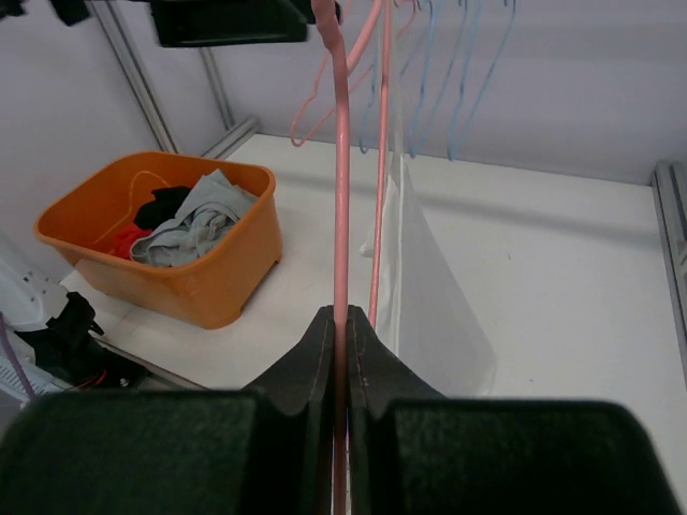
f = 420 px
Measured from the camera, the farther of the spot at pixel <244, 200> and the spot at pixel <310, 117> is the spot at pixel <310, 117>.
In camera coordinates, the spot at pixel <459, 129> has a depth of 38 inches.
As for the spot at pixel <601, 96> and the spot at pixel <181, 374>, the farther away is the spot at pixel <601, 96>.
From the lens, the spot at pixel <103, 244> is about 33 inches away.
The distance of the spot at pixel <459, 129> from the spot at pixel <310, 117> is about 16 inches.
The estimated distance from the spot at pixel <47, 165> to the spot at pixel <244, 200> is 17 inches.
